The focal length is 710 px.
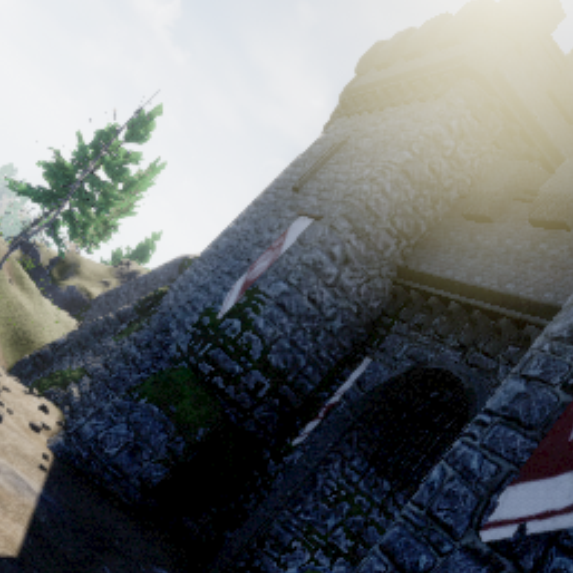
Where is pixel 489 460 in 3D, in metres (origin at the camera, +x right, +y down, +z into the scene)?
(2.40, 2.03, 8.20)

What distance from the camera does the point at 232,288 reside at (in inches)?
823

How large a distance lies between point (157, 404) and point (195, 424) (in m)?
0.99

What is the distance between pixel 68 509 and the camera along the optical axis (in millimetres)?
13968

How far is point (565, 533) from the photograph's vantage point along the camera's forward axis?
669 cm

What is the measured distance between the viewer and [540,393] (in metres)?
8.30

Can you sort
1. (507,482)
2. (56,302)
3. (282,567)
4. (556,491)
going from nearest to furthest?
(556,491) → (507,482) → (282,567) → (56,302)

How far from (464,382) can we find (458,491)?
19.7 ft

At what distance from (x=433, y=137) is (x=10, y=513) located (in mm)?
13368

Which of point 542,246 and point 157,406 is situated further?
point 157,406

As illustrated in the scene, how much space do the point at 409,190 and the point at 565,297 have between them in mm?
7253

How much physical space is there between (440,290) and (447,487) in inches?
356

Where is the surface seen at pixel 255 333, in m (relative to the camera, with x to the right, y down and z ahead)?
(-0.65, 1.15, 18.66)

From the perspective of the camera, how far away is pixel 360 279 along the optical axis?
1929 centimetres

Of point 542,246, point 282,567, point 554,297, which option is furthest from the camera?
point 282,567

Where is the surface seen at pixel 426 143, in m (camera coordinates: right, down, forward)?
(3.97, -3.99, 19.33)

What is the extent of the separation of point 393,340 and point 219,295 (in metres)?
6.05

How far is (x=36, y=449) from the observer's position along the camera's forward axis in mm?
15597

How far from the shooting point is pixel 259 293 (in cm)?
1913

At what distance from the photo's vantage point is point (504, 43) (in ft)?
62.4

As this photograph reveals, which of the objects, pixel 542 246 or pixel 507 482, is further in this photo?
pixel 542 246

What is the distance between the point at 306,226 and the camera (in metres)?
20.2

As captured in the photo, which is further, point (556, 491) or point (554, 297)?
point (554, 297)
